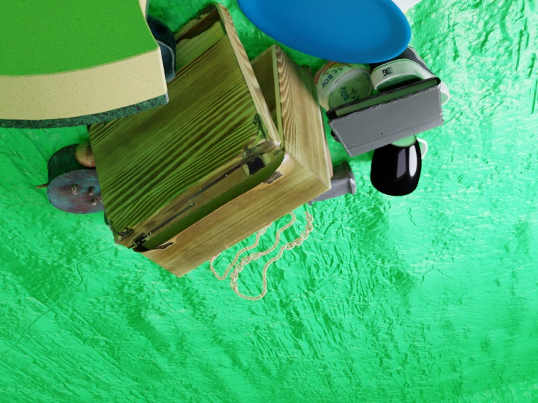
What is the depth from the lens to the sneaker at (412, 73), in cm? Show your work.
Edge pixels: (370, 77), (448, 89)
Real size across the view ~ 12.0 cm
Size in the image = sqrt((448 - 370)**2 + (89 - 77)**2) = 79 px
Focal length ~ 670 px
Distance from the camera = focal length * real size / size in the image = 670 * 12.0 / 79 = 101.8 cm
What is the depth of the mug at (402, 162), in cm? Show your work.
Edge pixels: (399, 140), (399, 196)
Real size across the view ~ 9.7 cm
Size in the image = 196 - 140 = 56 px
Distance from the camera = focal length * real size / size in the image = 670 * 9.7 / 56 = 116.1 cm
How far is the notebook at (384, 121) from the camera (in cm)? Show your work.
Edge pixels: (331, 134), (441, 98)
Real size across the view ~ 17.5 cm
Size in the image = sqrt((441 - 331)**2 + (134 - 98)**2) = 116 px
Distance from the camera = focal length * real size / size in the image = 670 * 17.5 / 116 = 101.1 cm
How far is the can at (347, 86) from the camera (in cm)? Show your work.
Edge pixels: (315, 86), (372, 86)
Real size across the view ~ 8.5 cm
Size in the image = 372 - 315 = 57 px
Distance from the camera = focal length * real size / size in the image = 670 * 8.5 / 57 = 99.9 cm
